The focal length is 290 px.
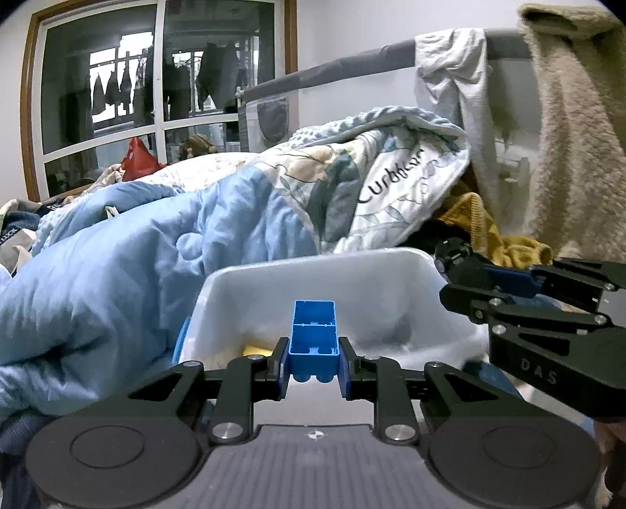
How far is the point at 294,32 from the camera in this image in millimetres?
1821

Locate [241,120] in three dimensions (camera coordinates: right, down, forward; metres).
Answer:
(-0.373, -0.822, 1.327)

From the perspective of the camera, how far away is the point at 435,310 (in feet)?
1.053

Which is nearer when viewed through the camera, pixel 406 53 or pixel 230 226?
pixel 230 226

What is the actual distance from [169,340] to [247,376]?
29.2cm

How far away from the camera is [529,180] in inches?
16.09

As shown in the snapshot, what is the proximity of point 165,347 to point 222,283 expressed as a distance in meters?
0.112

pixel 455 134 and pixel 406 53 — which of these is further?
pixel 406 53

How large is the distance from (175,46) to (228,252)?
2499 mm

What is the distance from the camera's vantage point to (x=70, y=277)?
236 millimetres

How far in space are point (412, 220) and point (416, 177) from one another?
8.3cm

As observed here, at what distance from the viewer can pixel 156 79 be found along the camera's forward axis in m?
1.583

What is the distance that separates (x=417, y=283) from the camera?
361 millimetres

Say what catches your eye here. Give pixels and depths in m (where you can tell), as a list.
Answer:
- beige fleece throw [579,129]
- white plastic bin [352,282]: 0.371 m
- blue building block [314,339]: 0.144 m
- white cloth [462,78]: 0.397 m
- rumpled blue quilt [129,259]: 0.278 m
- printed blanket [391,184]: 0.439 m

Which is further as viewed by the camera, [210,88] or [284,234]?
[210,88]

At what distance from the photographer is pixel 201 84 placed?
202.5cm

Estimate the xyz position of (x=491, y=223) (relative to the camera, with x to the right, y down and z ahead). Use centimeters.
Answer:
(29.7, -9.2, 41.6)

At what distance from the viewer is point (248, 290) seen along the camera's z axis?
0.357 metres
